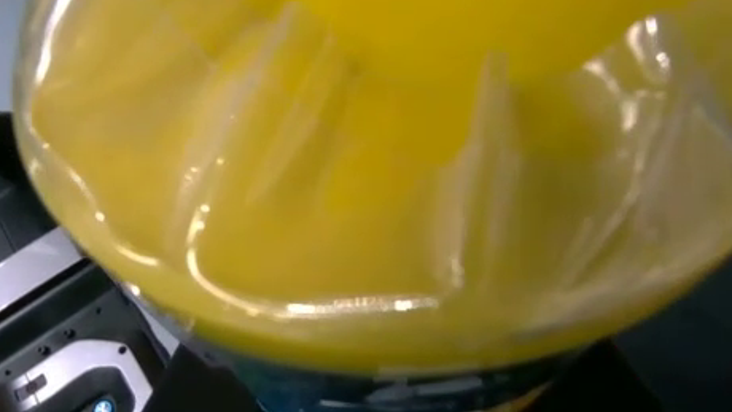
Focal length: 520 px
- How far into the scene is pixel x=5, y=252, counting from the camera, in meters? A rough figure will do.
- roughly 0.48 m
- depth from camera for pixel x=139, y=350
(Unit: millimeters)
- roughly 441 mm
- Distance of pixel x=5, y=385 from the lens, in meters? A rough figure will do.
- roughly 0.41 m
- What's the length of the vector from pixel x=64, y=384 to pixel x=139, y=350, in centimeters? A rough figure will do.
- roughly 6 cm
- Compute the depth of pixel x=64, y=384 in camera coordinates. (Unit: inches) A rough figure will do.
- roughly 16 in
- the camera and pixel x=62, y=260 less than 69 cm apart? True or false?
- true
